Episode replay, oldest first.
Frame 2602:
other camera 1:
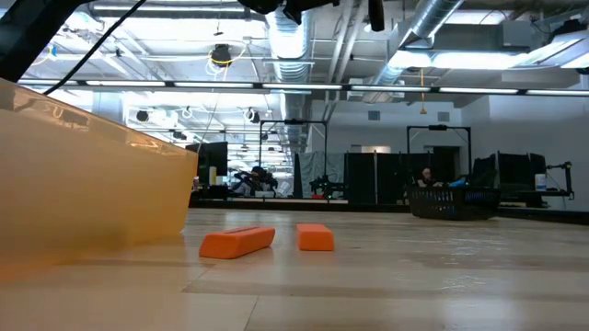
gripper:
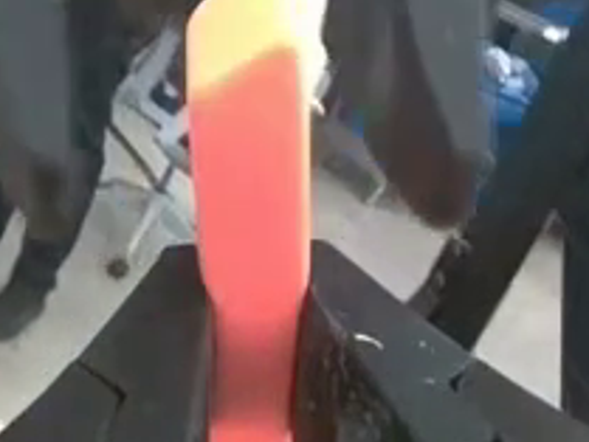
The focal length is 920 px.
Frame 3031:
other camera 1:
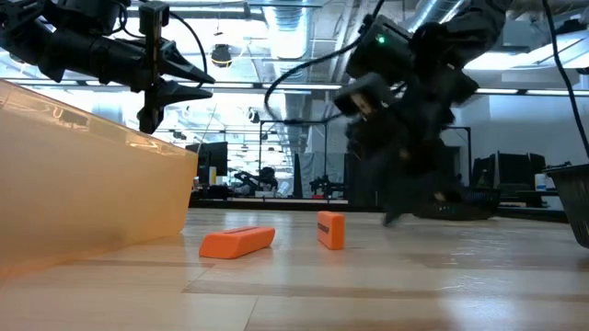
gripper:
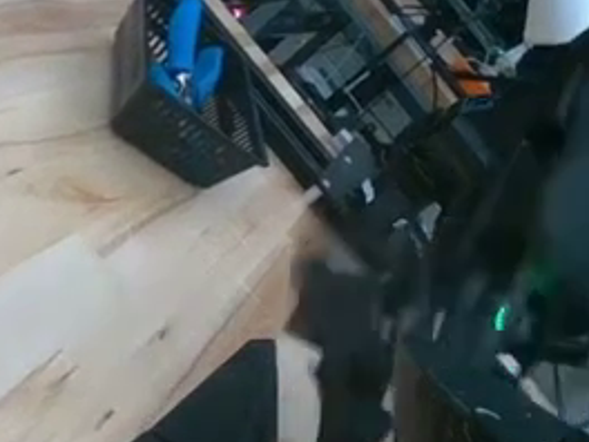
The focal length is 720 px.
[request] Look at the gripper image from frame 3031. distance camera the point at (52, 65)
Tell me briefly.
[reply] Looks like 48.2 centimetres.
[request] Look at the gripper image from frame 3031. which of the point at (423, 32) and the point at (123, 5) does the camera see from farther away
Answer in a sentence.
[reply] That would be the point at (423, 32).
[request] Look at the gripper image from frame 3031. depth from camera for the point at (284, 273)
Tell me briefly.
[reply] 55.9 centimetres from the camera.
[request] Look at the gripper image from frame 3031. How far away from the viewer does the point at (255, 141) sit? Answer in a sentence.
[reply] It's roughly 53.3 centimetres from the lens.
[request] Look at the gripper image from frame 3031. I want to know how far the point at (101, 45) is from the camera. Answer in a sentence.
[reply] It's roughly 55.4 centimetres from the lens.
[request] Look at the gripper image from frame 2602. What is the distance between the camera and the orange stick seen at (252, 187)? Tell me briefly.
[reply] Maybe 8.8 centimetres.
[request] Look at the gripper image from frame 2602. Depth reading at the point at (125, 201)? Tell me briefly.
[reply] Approximately 322.3 centimetres.
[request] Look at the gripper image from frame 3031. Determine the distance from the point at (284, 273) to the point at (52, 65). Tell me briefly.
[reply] About 22.5 centimetres apart.
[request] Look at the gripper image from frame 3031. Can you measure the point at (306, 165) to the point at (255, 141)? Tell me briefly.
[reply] ~17.0 centimetres
